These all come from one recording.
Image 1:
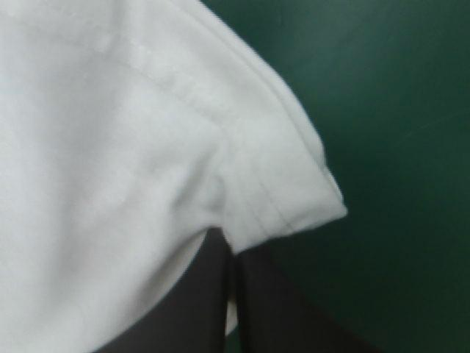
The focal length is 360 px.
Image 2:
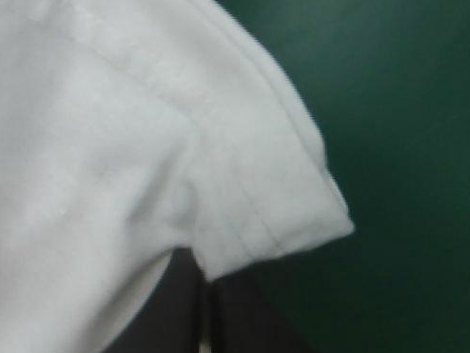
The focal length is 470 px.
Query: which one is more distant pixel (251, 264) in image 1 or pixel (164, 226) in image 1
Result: Pixel (164, 226) in image 1, by depth.
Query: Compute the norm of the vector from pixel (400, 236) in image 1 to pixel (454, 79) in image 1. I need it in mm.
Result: Approximately 48 mm.
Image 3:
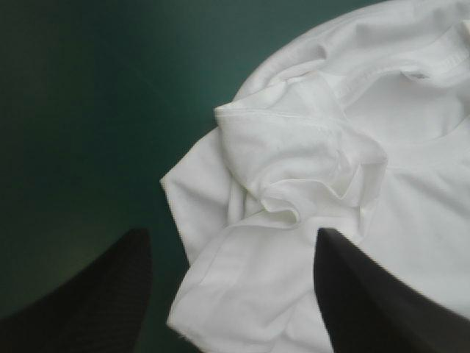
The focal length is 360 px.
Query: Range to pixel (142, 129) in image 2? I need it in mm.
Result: 103 mm.
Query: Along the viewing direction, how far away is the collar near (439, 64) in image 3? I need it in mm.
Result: Somewhere near 303 mm.
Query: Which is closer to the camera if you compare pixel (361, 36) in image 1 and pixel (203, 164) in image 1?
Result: Pixel (361, 36) in image 1.
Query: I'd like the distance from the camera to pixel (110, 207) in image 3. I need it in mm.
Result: It's about 308 mm away.
